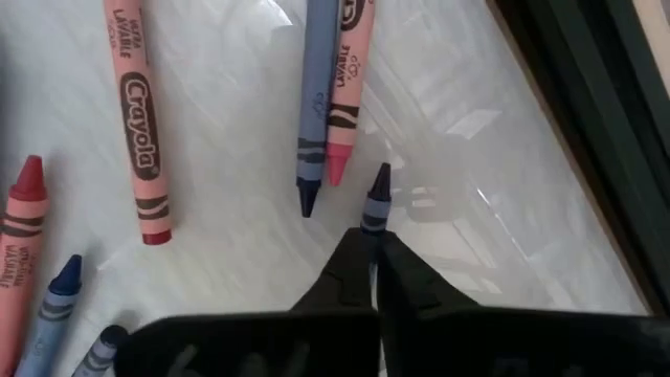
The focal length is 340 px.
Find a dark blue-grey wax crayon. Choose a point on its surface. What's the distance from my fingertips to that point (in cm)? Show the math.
Where the fingertips would meet: pixel (370, 247), depth ≈ 10.9 cm
Dark blue-grey wax crayon: pixel (374, 204), depth ≈ 9.9 cm
Forward = object depth - fingertip depth = 9.9 - 10.9 = -1.0 cm
Right of the fingertips ≈ 0.0 cm
Down from the fingertips ≈ -1.4 cm
Distance = √(forward² + right² + down²) = √((-1.0)² + 0.0² + (-1.4)²) = 1.7 cm
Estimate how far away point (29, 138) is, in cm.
9.2
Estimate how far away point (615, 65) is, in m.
0.09
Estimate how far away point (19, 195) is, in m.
0.09
